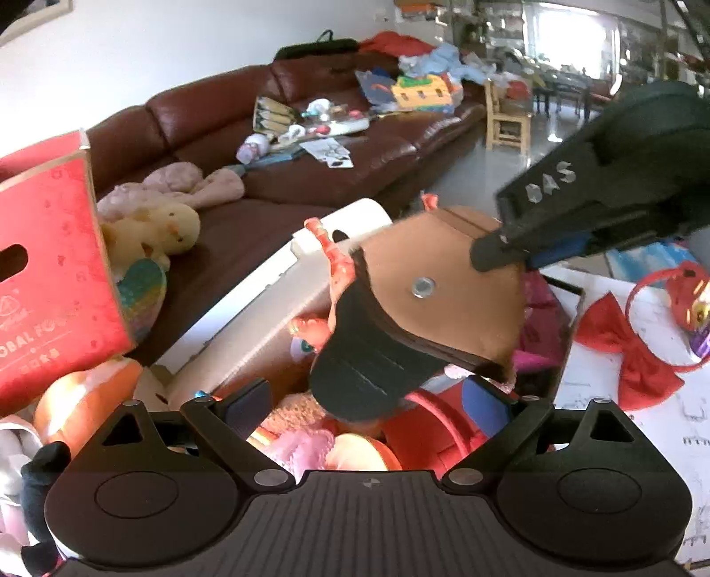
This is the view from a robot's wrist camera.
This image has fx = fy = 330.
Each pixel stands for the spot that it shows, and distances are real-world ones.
The spot at pixel (540, 93) and the spot at pixel (282, 535) sit about 500.8 centimeters from each other.
The camera's distance to the spot at pixel (567, 424) comes out to 7.9 centimeters.
From the lens, the spot at pixel (397, 45) is about 202.2 centimeters away.
Looking through the camera, the spot at pixel (309, 128) is about 128.8 centimeters away.
